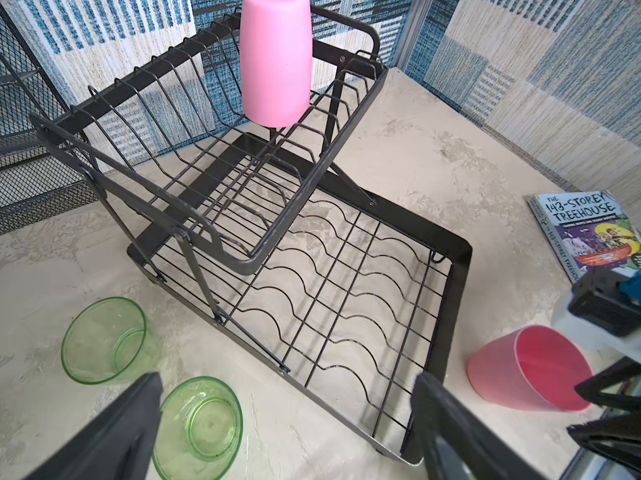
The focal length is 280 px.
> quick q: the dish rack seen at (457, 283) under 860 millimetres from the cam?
Yes
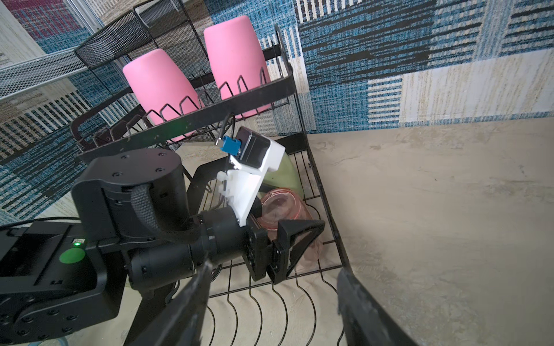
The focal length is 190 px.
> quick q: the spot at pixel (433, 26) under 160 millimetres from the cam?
No
